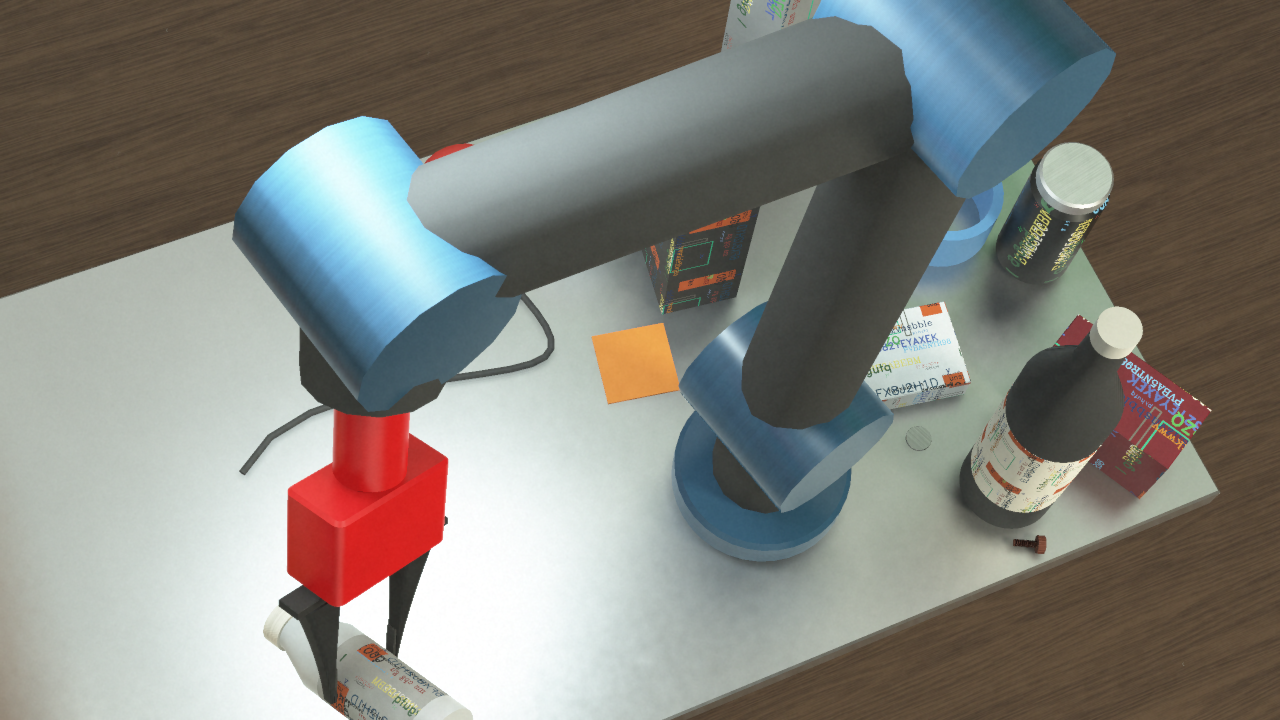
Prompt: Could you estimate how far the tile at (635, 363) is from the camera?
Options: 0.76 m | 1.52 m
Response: 1.52 m

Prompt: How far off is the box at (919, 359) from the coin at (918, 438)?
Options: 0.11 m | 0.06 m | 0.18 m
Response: 0.06 m

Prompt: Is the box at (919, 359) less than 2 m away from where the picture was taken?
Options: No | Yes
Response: Yes

